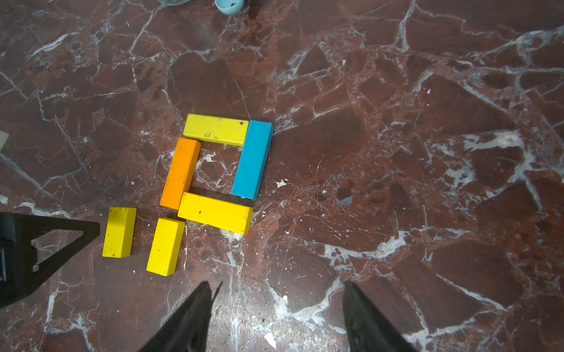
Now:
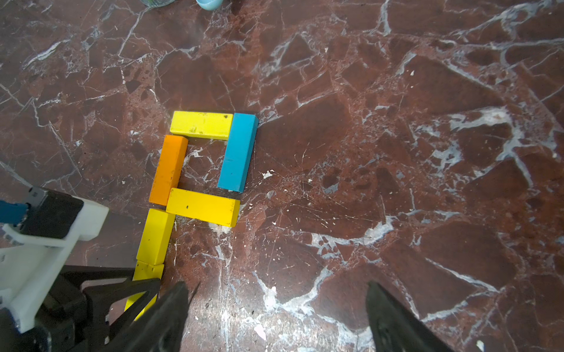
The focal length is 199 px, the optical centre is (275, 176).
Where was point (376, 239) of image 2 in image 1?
[389, 253]
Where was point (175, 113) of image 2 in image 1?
[189, 116]
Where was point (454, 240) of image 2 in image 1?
[465, 258]
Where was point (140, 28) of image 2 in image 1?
[153, 25]
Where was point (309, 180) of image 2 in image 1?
[324, 192]
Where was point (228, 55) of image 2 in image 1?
[244, 60]
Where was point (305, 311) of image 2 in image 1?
[316, 321]
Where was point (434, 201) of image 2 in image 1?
[446, 218]
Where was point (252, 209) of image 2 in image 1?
[265, 217]
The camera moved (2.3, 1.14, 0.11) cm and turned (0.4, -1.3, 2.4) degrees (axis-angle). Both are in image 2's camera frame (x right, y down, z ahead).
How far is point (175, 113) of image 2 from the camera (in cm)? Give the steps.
In image 1: (189, 116)
Lens distortion: small
With the camera's turn undone = (189, 116) rotated by (-0.4, 1.3, -2.4) degrees = (192, 122)
Disparity in x = 192 - 175 = 17 px
Pixels from centre = 192 - 275 = -83 px
Depth = (focal length * move right - pixels from centre * move ahead) / disparity = (199 * 2.3 - (-83) * 0.11) / 17 = (457.7 - (-9.13)) / 17 = 466.83 / 17 = 27.5 cm
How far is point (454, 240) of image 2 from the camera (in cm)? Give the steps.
In image 1: (465, 258)
Lens distortion: small, but non-square pixels can throw off triangulation
Depth by eye: about 18.9 cm
